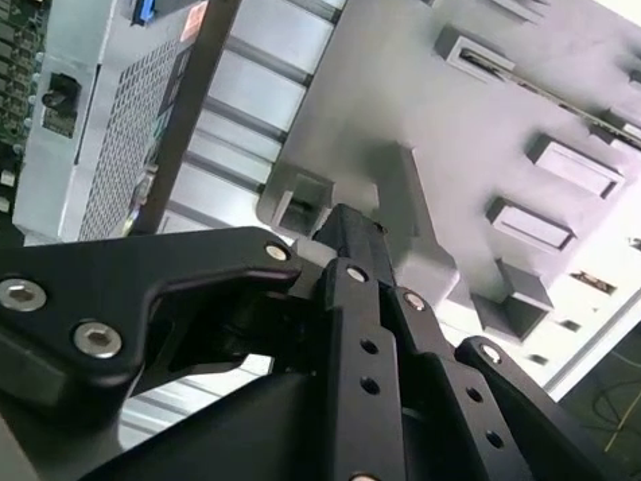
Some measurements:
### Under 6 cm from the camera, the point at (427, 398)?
no

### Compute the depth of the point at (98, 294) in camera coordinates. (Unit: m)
It's about 0.080 m away.

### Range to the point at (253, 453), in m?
It's about 0.071 m away.

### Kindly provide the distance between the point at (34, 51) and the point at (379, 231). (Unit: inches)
Somewhere around 9.9 in.

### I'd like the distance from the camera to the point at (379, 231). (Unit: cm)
Depth: 16.4 cm.

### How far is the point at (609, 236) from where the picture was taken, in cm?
37.5 cm.

